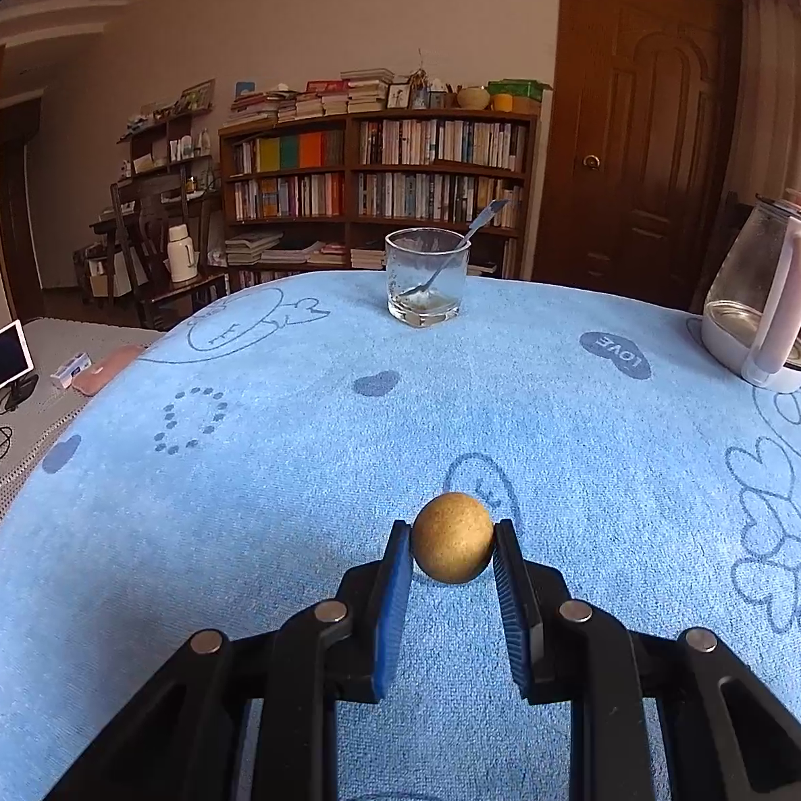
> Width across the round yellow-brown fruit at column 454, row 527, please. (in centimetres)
2.3 centimetres
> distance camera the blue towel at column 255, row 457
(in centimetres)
21.5 centimetres
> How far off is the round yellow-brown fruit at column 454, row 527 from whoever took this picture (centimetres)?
11.0 centimetres
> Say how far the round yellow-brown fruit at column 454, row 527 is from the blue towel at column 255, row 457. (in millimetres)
153 millimetres
